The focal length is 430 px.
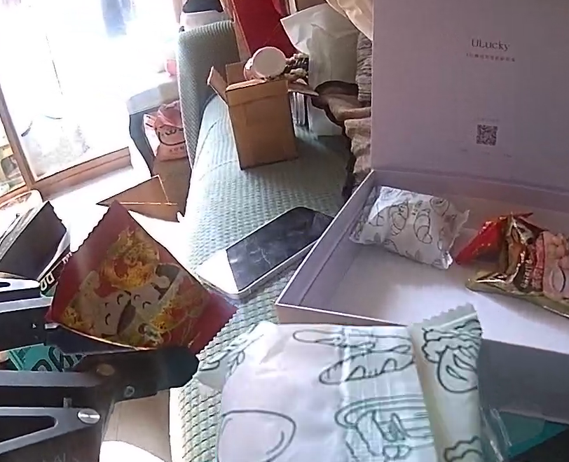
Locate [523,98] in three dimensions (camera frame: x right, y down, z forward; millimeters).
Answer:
(206, -135, 339)

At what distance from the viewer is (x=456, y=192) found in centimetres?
39.5

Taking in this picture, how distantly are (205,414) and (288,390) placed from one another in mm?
210

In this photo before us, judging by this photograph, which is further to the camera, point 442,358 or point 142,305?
point 142,305

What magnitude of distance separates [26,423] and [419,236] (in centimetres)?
31.8

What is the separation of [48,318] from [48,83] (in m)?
2.893

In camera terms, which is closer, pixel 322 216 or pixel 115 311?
pixel 115 311

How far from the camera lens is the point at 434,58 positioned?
0.368m

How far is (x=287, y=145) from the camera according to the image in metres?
0.608

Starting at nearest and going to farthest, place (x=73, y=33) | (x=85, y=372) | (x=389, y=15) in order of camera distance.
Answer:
(x=85, y=372) → (x=389, y=15) → (x=73, y=33)

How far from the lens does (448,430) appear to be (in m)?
0.082

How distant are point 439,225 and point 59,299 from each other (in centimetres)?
30.2

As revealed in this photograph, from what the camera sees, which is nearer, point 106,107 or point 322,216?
point 322,216

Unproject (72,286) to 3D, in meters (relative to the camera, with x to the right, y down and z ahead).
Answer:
(-0.080, 0.016, 0.148)

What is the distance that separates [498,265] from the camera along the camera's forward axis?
33.4 centimetres

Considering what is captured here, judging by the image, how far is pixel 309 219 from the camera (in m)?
0.452

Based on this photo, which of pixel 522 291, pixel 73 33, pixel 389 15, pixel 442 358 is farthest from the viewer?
pixel 73 33

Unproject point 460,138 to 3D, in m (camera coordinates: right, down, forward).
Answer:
(0.159, -0.094, 0.377)

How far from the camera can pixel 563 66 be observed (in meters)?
0.313

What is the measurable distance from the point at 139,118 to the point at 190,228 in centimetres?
98.9

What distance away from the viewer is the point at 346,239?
14.51 inches

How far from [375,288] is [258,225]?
0.557 feet

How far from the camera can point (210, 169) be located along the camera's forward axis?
2.150 ft
